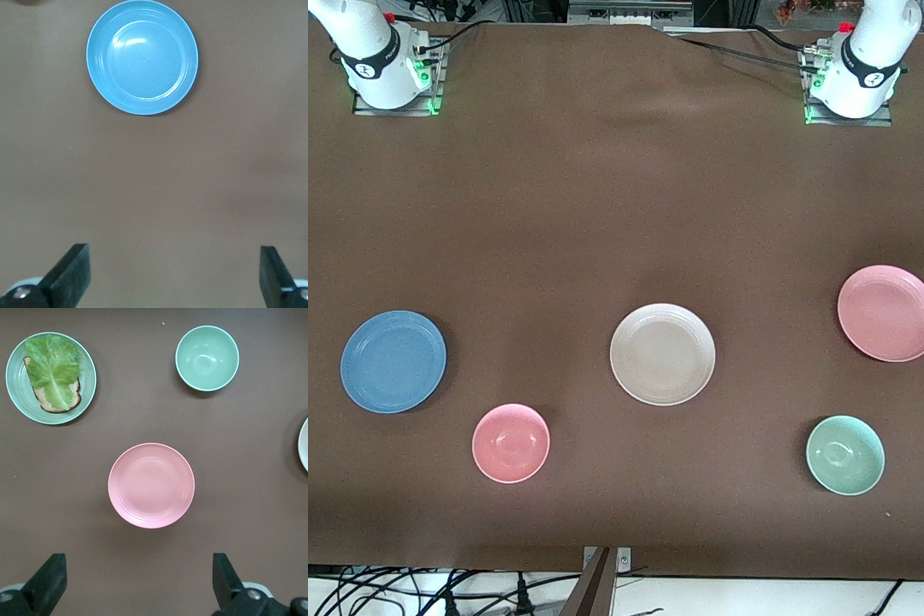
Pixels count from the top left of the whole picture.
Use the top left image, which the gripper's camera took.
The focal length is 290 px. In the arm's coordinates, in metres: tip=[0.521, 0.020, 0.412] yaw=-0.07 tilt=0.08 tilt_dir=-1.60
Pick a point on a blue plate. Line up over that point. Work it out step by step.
Blue plate: at (143, 56)
Going straight down, the gripper lands at: (188, 136)
Offset right in the image ≈ -0.081 m
Offset up in the image ≈ 0.152 m
Image right, in the arm's axes = (cos(yaw), sin(yaw)) = (cos(-0.07), sin(-0.07)) = (0.998, -0.070)
Image up, in the arm's axes = (-sin(yaw), cos(yaw)) = (0.070, 0.998)
Move = offset right × image right + offset up × image up = -0.081 × (0.998, -0.070) + 0.152 × (0.070, 0.998) = (-0.070, 0.157) m
Goal = tip + move = (0.521, 0.020) + (-0.070, 0.157) = (0.451, 0.177) m
Distance to move = √((-0.070)² + 0.157²) = 0.172 m
Lined up before moving (within 0.02 m)? 0.172 ≥ 0.02, so no
